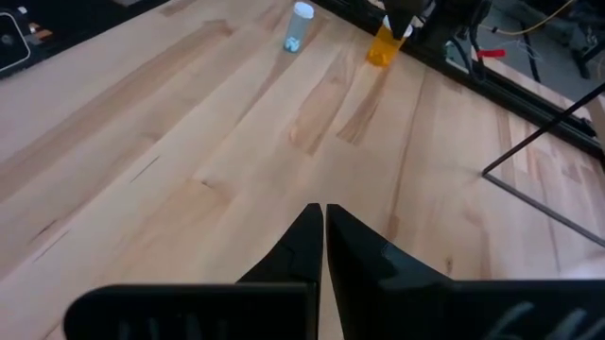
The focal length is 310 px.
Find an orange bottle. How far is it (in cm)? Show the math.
Position in the image: (385, 46)
Edge pixels: (375, 37), (399, 48)
Span in pixels = √((399 - 375)² + (48 - 37)²) = 26 px
Physical span ≈ 4.1 cm
Depth = focal length × physical span / span in pixels = 310 × 4.1 / 26 = 48.9 cm
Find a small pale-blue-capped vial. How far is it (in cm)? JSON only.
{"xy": [303, 13], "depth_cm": 40.3}
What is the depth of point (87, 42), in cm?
33.0
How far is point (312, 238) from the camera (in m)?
0.078
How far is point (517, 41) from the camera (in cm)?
342.0
